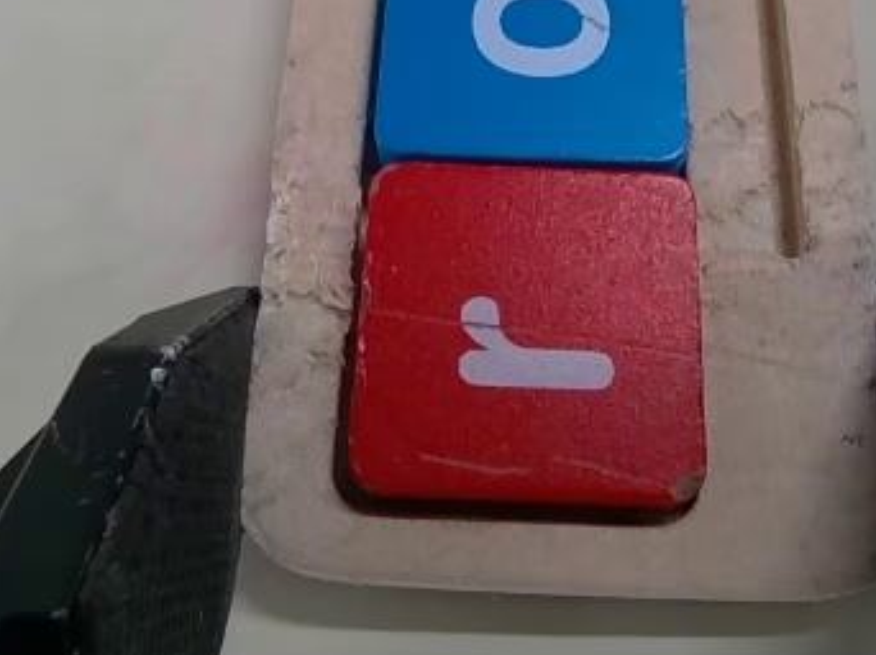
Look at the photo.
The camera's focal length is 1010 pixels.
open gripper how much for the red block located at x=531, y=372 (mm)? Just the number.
32
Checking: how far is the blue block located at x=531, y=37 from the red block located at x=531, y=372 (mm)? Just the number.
35
